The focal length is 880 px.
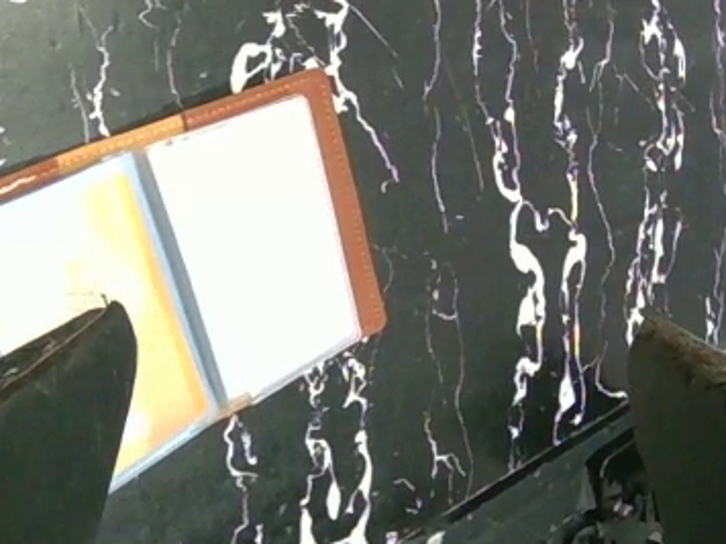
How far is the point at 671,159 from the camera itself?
52.2 cm

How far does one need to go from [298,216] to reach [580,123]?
0.671 feet

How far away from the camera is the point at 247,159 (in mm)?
294

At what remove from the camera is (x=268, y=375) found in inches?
11.98

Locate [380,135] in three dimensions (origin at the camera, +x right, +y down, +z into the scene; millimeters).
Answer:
(7, -55, 352)

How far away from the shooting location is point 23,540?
0.109 metres

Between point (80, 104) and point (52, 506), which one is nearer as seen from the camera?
point (52, 506)

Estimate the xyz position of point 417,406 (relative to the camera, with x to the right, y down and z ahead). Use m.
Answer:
(0.024, 0.058, 0.388)

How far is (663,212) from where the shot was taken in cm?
52.1

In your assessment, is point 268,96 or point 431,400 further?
point 431,400

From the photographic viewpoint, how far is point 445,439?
0.404 meters

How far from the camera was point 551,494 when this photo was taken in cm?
47.1

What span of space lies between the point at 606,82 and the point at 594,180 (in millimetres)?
53

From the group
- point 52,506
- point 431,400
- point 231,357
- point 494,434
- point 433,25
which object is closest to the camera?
point 52,506

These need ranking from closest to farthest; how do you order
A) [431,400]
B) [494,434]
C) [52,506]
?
[52,506]
[431,400]
[494,434]

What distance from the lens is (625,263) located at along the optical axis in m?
0.496

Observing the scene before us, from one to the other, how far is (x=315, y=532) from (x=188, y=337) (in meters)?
0.114

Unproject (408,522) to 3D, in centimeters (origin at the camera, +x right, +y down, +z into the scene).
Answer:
(2.1, 10.9, 39.2)

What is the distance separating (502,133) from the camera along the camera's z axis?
0.406 meters

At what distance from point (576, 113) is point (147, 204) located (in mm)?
254

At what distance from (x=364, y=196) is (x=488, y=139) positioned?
8.2cm

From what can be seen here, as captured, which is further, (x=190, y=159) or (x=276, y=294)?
(x=276, y=294)

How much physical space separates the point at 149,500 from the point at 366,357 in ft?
0.343
